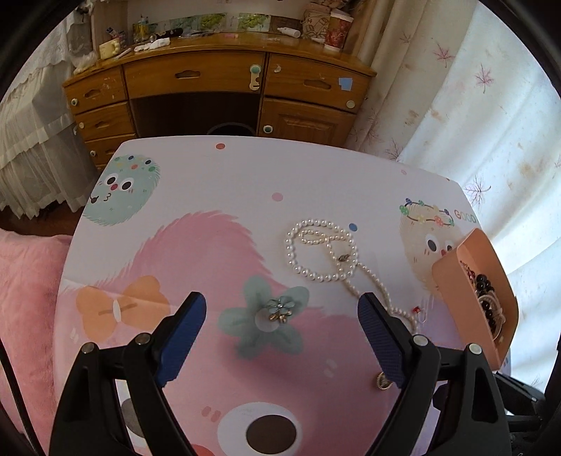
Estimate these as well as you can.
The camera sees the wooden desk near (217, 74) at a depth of 0.504 meters.
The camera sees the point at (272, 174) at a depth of 0.251 meters.
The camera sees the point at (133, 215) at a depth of 0.195 meters.
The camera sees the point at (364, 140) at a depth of 0.631 meters.
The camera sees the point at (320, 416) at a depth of 0.132 meters.
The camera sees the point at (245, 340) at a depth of 0.159 meters.
